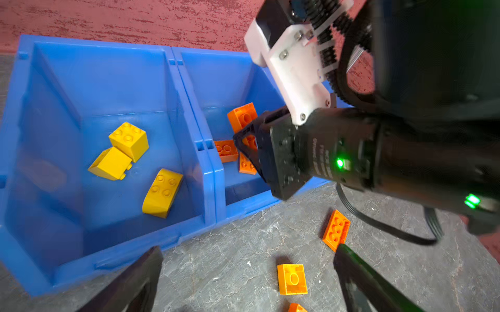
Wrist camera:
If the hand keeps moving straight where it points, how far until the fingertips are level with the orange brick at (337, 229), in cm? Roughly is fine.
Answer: 16 cm or so.
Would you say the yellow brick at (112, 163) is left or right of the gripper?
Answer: Left, judging by the image.
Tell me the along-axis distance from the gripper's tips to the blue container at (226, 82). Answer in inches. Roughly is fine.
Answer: The blue container at (226, 82) is 12 in ahead.
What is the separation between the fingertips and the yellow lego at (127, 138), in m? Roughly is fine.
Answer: That's about 0.23 m.
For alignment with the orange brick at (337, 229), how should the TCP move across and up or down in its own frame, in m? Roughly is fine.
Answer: The alignment correction needed for the orange brick at (337, 229) in the gripper's own frame is 0.16 m to the right and 0.16 m down.
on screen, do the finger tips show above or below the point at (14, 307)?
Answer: The finger tips appear above the point at (14, 307) in the picture.
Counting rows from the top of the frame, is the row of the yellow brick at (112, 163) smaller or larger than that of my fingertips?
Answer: The row number is smaller for the yellow brick at (112, 163).
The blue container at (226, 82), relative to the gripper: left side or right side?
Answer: From what I can see, left.
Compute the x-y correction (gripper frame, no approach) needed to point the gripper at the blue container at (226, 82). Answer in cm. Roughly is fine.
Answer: Move the gripper 4 cm to the left and 5 cm up.
